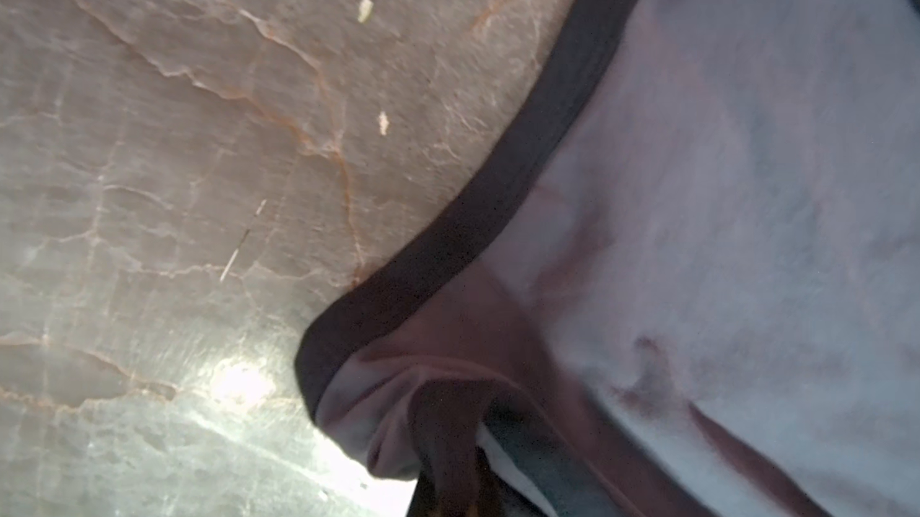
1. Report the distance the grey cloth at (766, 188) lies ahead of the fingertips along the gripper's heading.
57 mm.
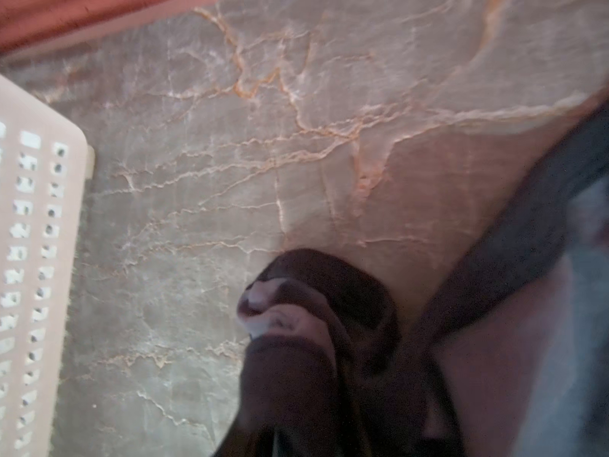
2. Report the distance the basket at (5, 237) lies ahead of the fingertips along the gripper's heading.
43 mm.
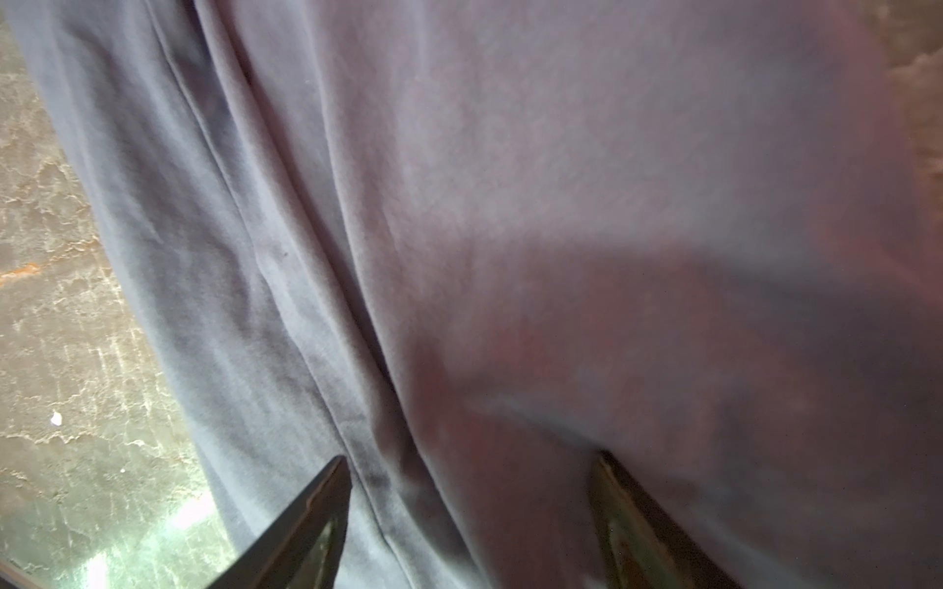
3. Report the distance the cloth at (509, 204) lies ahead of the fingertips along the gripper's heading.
27 mm.
